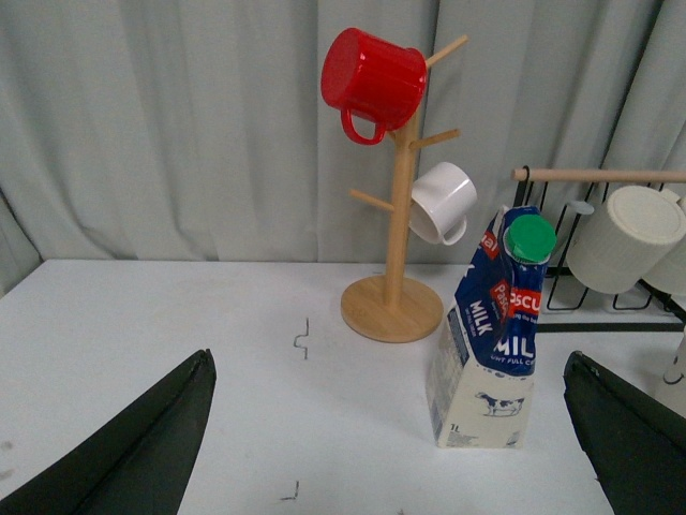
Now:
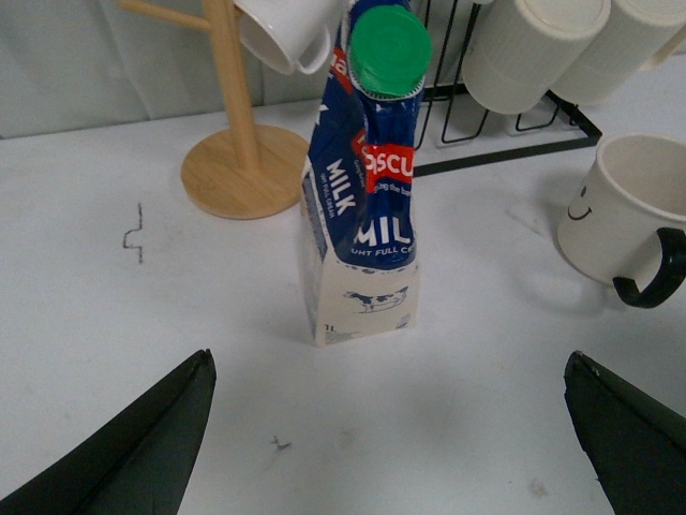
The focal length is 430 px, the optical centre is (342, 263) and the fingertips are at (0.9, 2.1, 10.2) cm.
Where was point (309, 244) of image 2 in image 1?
[449, 357]
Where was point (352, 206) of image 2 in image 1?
[489, 330]
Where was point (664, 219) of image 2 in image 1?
out of view
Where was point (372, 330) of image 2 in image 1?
[487, 439]
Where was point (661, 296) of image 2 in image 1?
out of view
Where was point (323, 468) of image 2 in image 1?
out of view
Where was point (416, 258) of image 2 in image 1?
[534, 373]
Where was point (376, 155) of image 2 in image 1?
[516, 294]
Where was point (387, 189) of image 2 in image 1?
[520, 318]
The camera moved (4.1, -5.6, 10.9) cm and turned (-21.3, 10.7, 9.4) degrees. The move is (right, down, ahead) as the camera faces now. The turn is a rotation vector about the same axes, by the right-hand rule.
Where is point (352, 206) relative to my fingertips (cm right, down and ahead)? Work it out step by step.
Same point in image 1: (489, 330)
Lens distortion: small
Without the rotation = (489, 330) rotated by (21.3, -10.7, -9.4) degrees = (401, 151)
Disparity in y = 151 − 206 = -55 px
Pixels from centre = 151 − 263 = -112 px
Depth = (focal length × move down − pixels from centre × move ahead) / disparity = (430 × (-5.6) − (-112) × 10.9) / (-55) = (-2408 − (-1220.8)) / (-55) = -1187.2 / (-55) = 21.6 cm
Right of the camera = (x − centre x) × depth / focal length = (352 − 342) × 21.6 / 430 = 0.5 cm
Down from the camera = (y − centre y) × depth / focal length = (206 − 263) × 21.6 / 430 = -2.9 cm
Offset = (right, down, depth) − fingertips = (0.5, -2.9, 21.6) − (0.9, 2.1, 10.2) = (-0.4, -5.0, 11.4) cm
Between the fingers? no
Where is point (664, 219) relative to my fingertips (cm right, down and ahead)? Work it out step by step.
Same point in image 1: out of view, so can't triangulate
Depth by eye ≈ 27.0 cm
Right of the camera ≈ 20.5 cm
Down from the camera ≈ -2.8 cm
Offset = (right, down, depth) − fingertips = (20.5, -2.8, 27.0) − (0.9, 2.1, 10.2) = (19.6, -4.9, 16.8) cm
Between the fingers? no
